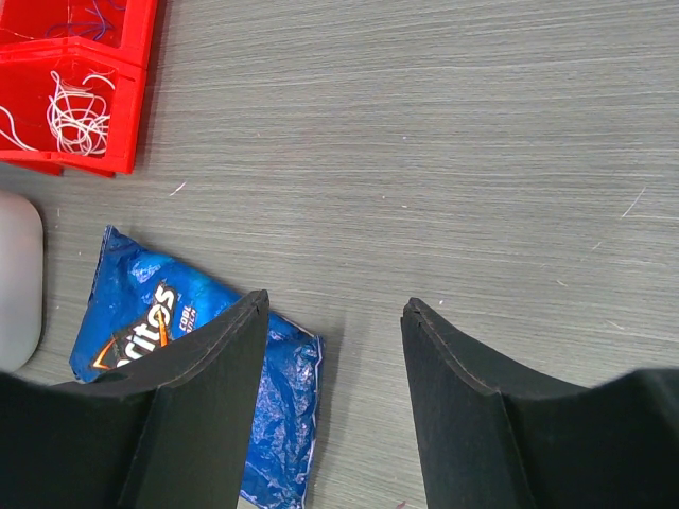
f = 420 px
Relative to my fingertips, how far to the side is the blue chip bag at pixel [150, 299]? In inches, please. Left: 7.7 inches.
What's the range from the camera to the blue chip bag at pixel [150, 299]? In inches, please. 16.9 inches.
